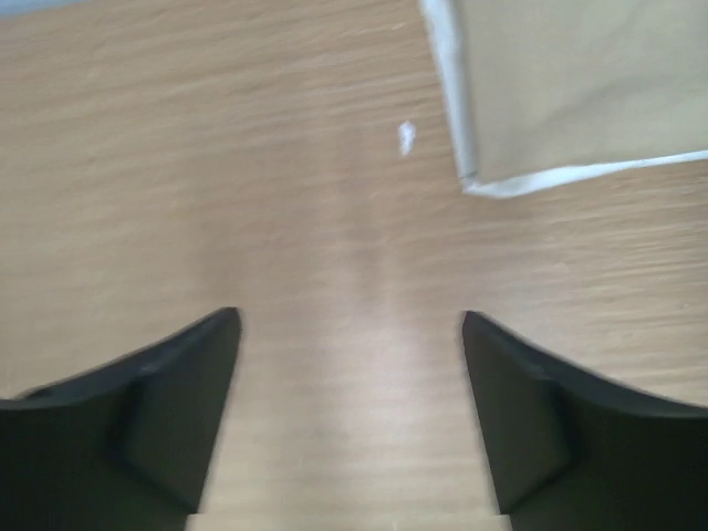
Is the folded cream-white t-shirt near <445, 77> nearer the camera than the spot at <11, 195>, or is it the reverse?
The closer one is the folded cream-white t-shirt near <445, 77>.
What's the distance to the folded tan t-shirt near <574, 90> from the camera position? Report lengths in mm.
Roughly 326 mm from the viewpoint.
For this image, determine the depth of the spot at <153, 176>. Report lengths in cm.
Estimated at 41.7 cm.
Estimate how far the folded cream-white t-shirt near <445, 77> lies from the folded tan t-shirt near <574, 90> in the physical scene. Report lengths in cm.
I'd say 10.2 cm.
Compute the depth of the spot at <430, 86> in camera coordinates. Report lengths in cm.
About 38.0 cm from the camera.
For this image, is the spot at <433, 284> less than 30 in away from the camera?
yes
